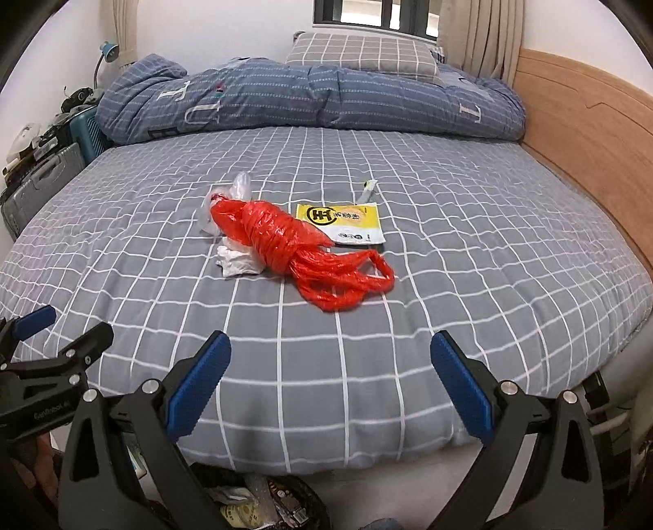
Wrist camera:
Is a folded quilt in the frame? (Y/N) Y
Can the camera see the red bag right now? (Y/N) Y
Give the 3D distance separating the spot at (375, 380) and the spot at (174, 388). The spot at (375, 380) and the spot at (174, 388) are 15.3 cm apart.
